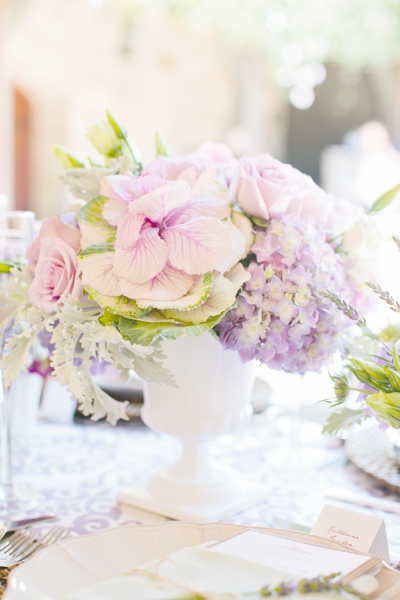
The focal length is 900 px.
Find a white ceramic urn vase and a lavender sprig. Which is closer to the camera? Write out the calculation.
White ceramic urn vase: at (196, 431), depth ≈ 85.9 cm
Lavender sprig: at (345, 308), depth ≈ 70.2 cm
Comparison: 70.2 < 85.9
Closer: lavender sprig
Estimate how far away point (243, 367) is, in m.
0.87
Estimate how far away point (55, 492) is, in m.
0.90
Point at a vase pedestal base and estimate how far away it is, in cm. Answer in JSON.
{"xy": [196, 511], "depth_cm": 84.5}
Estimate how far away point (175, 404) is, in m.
0.86
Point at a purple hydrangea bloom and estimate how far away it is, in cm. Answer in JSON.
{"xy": [290, 300], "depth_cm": 77.9}
